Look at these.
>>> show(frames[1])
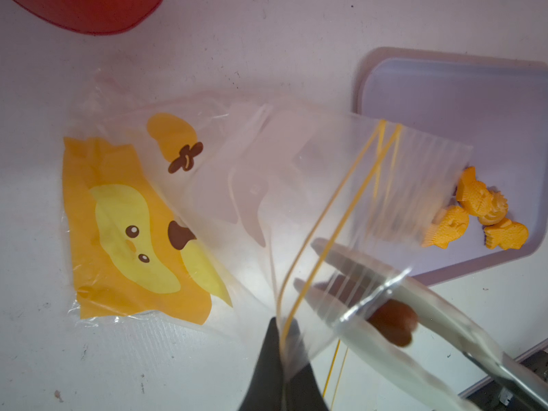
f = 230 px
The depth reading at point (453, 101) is 24.2 cm.
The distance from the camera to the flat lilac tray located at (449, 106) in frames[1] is 24.1 cm.
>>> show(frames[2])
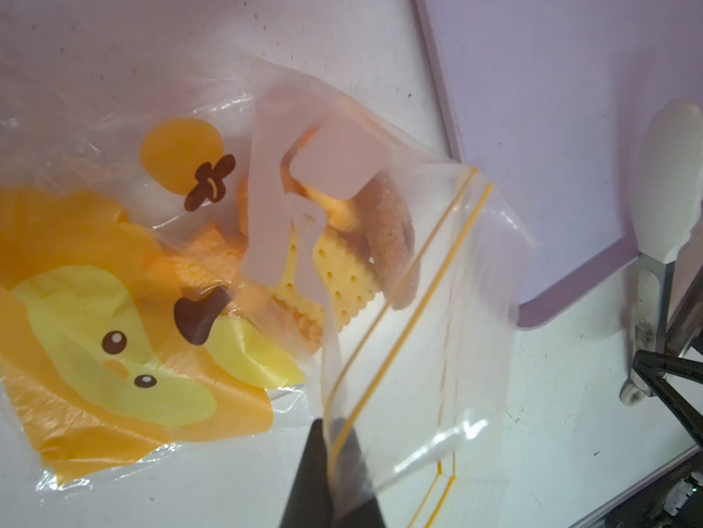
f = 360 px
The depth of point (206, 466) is 18.6 cm.
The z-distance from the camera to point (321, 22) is 13.7 cm.
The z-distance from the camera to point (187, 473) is 18.2 cm.
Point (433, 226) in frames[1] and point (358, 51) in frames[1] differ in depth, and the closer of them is point (358, 51) in frames[1].
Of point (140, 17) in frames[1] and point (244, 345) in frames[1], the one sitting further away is point (244, 345) in frames[1].
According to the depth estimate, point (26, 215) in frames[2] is 11.3 cm from the camera.
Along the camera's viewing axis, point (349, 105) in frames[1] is 20.7 cm out.
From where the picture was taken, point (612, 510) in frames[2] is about 39.4 cm away.
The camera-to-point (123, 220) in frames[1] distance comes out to 16.3 cm.
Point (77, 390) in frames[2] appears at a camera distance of 13.2 cm.
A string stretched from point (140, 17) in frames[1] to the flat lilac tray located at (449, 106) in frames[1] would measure 29.1 cm.
